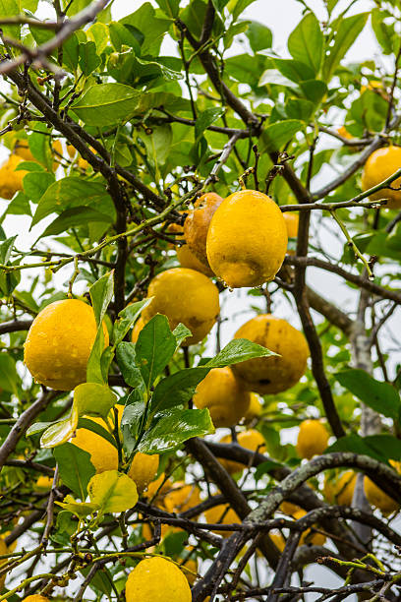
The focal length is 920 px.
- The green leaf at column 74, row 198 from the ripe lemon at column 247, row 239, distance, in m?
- about 0.273 metres
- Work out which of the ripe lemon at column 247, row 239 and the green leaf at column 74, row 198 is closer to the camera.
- the ripe lemon
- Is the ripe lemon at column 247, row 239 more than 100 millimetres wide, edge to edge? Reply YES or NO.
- NO
